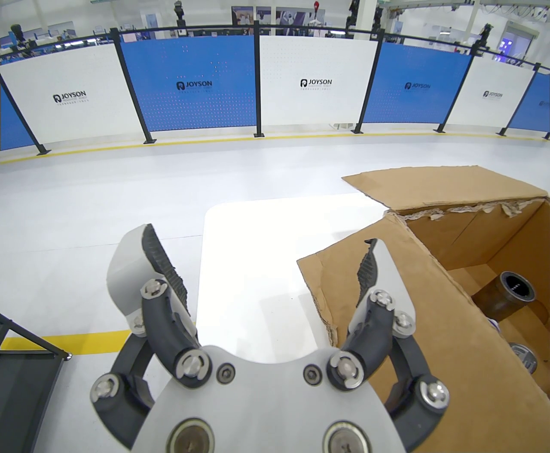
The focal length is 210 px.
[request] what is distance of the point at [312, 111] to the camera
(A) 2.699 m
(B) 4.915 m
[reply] (A)
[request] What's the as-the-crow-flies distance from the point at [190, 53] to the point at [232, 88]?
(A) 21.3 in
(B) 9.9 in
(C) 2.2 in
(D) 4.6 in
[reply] (A)
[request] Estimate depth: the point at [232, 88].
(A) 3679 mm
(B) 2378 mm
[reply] (B)
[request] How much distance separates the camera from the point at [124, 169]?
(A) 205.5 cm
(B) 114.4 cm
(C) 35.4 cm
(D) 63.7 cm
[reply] (A)
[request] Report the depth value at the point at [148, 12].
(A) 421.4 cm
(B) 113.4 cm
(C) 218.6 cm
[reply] (A)
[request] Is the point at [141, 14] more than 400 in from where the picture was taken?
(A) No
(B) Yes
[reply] (A)
